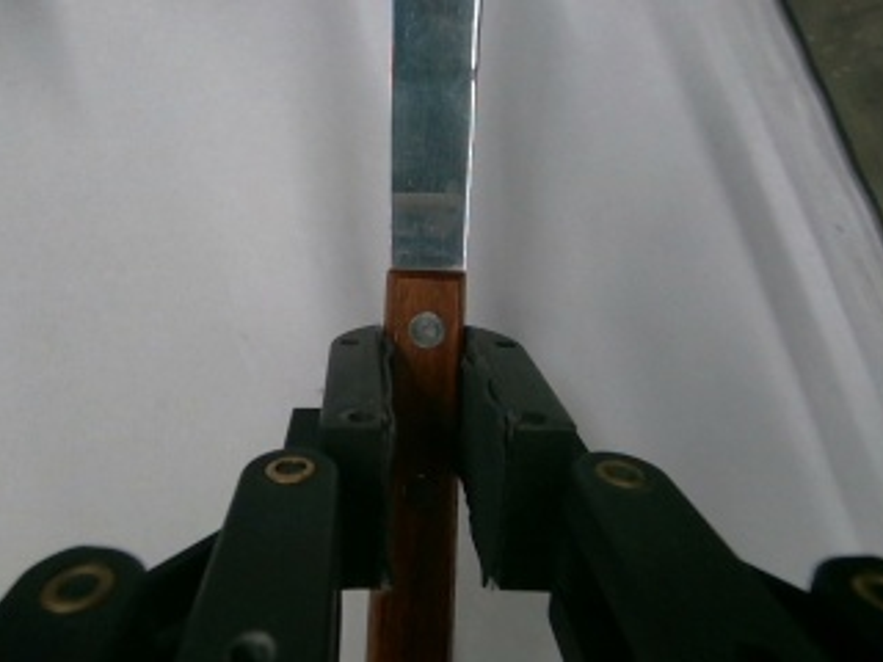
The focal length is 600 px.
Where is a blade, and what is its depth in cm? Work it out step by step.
Location: (420, 205)
Edges: (392, 132), (469, 136)
Span in the image = √((469 - 392)² + (136 - 132)²) = 77 px
Real span ≈ 1.1 cm
Depth = focal length · real span / span in the image = 600 · 1.1 / 77 = 8.6 cm
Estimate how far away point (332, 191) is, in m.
0.141
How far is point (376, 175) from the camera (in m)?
0.141
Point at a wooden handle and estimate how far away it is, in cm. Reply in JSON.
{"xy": [412, 610], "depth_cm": 8.8}
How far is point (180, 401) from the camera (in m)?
0.134
